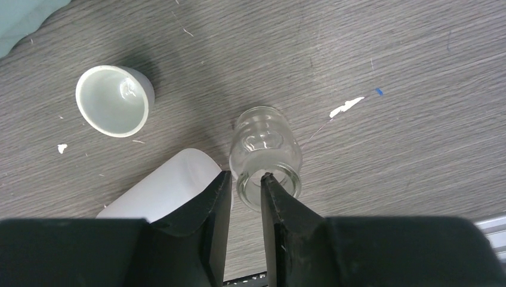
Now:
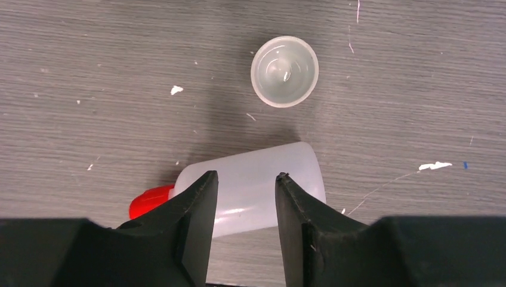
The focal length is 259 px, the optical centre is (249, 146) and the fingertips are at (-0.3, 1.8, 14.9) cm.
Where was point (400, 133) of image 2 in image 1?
[290, 91]
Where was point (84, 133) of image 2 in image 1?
[18, 213]
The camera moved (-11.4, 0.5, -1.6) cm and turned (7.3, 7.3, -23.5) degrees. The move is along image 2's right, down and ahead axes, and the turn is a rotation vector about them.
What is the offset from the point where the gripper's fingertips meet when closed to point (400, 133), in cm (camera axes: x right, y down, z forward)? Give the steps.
Match in image 1: (290, 91)
Lens distortion: small
With the camera's turn undone = (290, 91) rotated by (-7.3, -7.3, 23.5) degrees = (268, 138)
Disparity in x = 268 - 400 = -132 px
Pixels from centre = 268 - 249 = 19 px
Depth = (focal length · move right - pixels from centre · move ahead) / disparity = (259 · (-11.4) - 19 · (-1.6)) / (-132) = (-2952.6 - (-30.4)) / (-132) = -2922.2 / (-132) = 22.1 cm
Right of the camera = (x - centre x) · depth / focal length = (400 - 249) · 22.1 / 259 = 12.9 cm
Down from the camera = (y - centre y) · depth / focal length = (133 - 146) · 22.1 / 259 = -1.1 cm
From the fingertips = (right, down, depth) - fingertips = (12.9, -1.1, 22.1) - (-0.3, 1.8, 14.9) = (13.2, -2.9, 7.2) cm
Would the fingertips close on that exact spot? no
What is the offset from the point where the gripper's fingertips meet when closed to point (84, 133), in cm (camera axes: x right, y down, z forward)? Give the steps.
Match in image 1: (18, 213)
Lens distortion: small
With the camera's turn undone = (18, 213) rotated by (-7.3, -7.3, 23.5) degrees = (-71, 138)
Disparity in x = -71 - 84 = -155 px
Pixels from centre = -71 - 249 = -320 px
Depth = (focal length · move right - pixels from centre · move ahead) / disparity = (259 · (-11.4) - (-320) · (-1.6)) / (-155) = (-2952.6 - 512) / (-155) = -3464.6 / (-155) = 22.4 cm
Right of the camera ≈ -14.5 cm
Down from the camera ≈ -1.2 cm
From the fingertips = (right, down, depth) - fingertips = (-14.5, -1.2, 22.4) - (-0.3, 1.8, 14.9) = (-14.2, -3.0, 7.5) cm
Would the fingertips close on that exact spot? no
